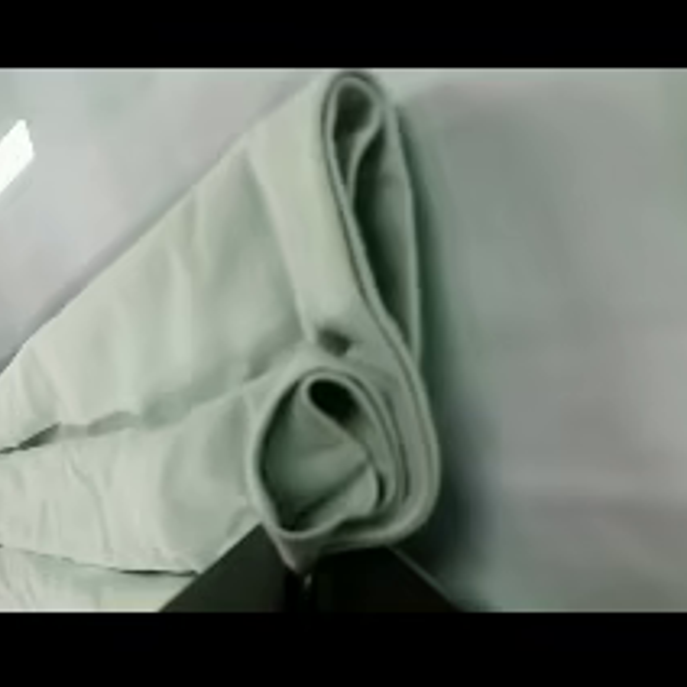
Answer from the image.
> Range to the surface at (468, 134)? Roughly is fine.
12cm
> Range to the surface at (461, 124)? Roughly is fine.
12cm
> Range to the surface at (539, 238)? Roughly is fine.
12cm
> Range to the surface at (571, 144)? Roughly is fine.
11cm
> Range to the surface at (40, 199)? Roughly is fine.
25cm
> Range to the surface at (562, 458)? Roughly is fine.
13cm
